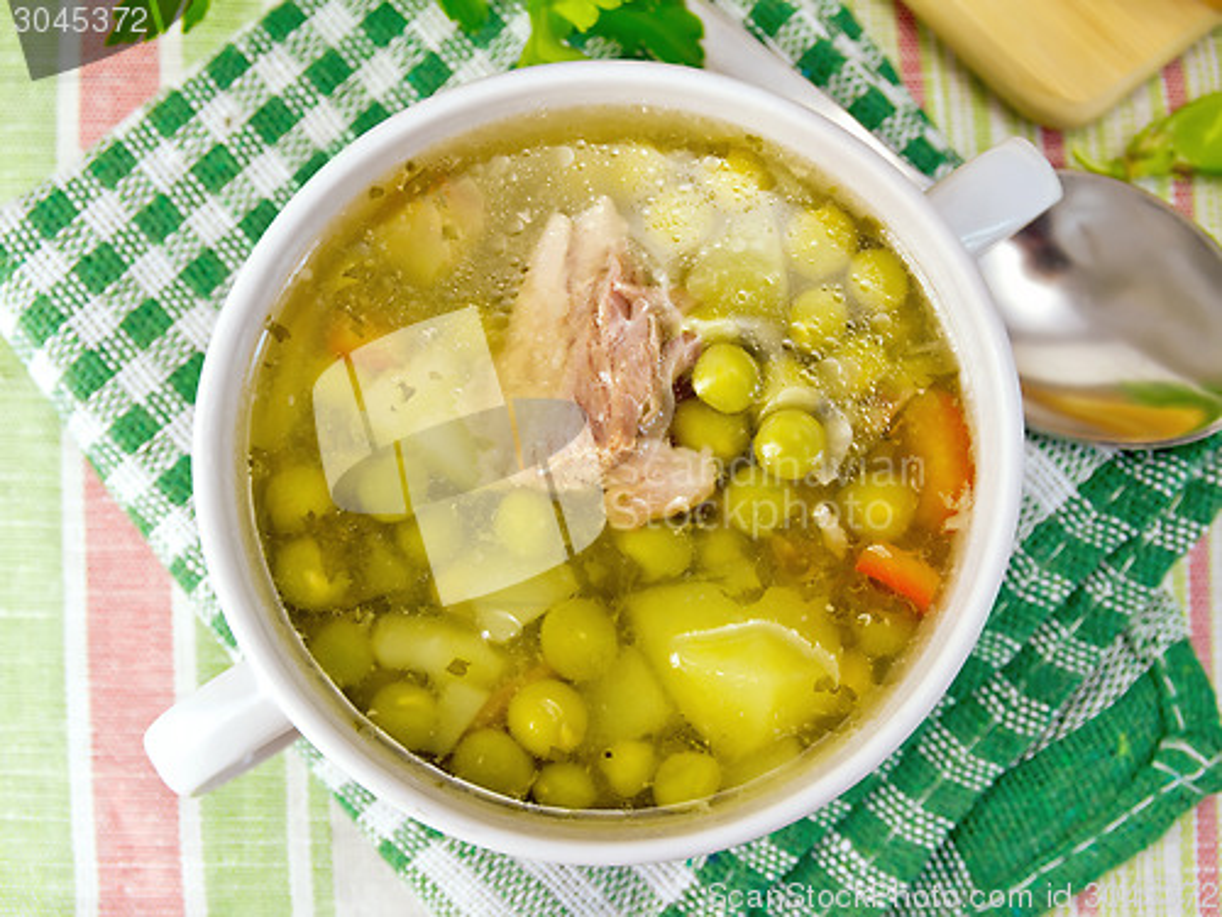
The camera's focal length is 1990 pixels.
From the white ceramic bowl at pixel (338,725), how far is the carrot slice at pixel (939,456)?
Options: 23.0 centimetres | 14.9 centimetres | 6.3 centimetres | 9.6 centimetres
9.6 centimetres
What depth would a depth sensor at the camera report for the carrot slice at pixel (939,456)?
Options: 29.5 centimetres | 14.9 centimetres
29.5 centimetres
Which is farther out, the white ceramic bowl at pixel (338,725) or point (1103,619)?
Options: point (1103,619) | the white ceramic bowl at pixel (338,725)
point (1103,619)
